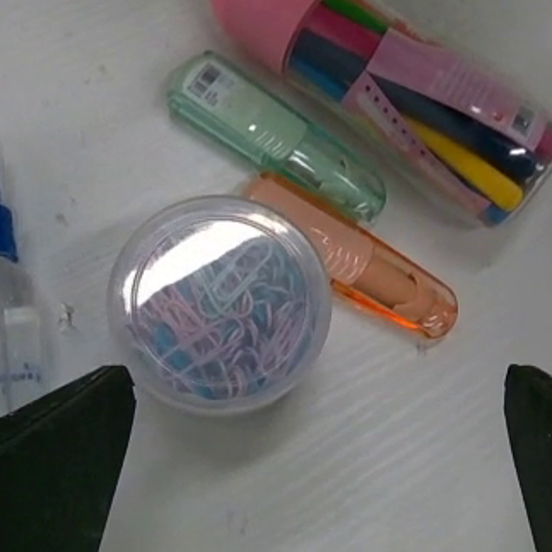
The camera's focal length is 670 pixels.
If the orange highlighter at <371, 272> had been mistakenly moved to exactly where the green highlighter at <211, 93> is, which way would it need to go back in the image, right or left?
right

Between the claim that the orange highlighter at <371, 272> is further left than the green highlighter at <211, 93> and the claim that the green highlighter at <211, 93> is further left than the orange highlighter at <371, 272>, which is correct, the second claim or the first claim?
the second claim

